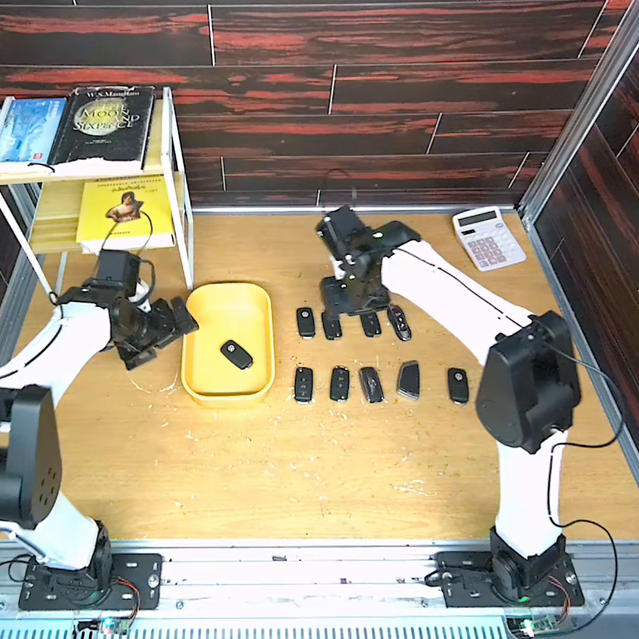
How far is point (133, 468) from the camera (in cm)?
86.7
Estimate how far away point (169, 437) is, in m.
0.89
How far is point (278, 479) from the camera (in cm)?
85.2
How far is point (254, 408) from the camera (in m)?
0.93
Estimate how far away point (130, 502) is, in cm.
83.6
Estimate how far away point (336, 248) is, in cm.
74.7
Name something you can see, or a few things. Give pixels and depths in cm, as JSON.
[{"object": "black VW car key", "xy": [235, 352], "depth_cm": 98.4}, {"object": "blue book", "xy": [30, 133], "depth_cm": 87.0}, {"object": "dark grey car key", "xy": [408, 373], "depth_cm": 96.0}, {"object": "black three-button car key", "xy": [341, 377], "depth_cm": 95.1}, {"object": "black book", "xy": [97, 123], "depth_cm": 88.0}, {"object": "silver-edged car key", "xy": [372, 390], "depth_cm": 93.1}]
